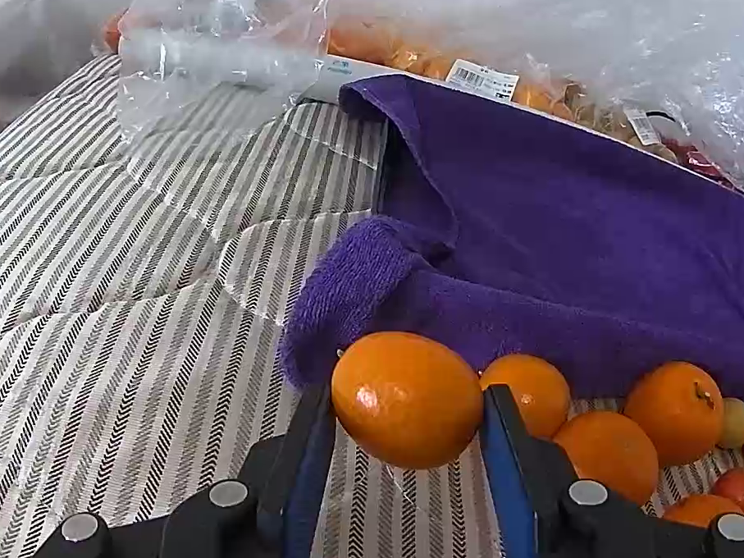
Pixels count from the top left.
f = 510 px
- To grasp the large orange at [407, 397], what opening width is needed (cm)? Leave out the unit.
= 3
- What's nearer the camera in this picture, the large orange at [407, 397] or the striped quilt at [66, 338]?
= large orange
